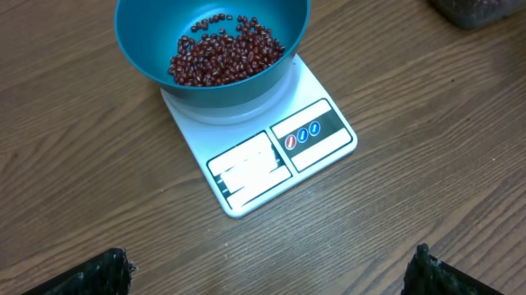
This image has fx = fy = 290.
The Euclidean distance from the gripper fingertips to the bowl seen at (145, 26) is 27.3 cm.
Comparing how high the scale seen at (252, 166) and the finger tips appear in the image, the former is higher.
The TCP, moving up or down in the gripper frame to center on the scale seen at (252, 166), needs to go 5.8 cm down.
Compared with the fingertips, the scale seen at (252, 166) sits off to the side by 1.9 cm left.
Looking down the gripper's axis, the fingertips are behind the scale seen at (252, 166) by 18.5 cm.
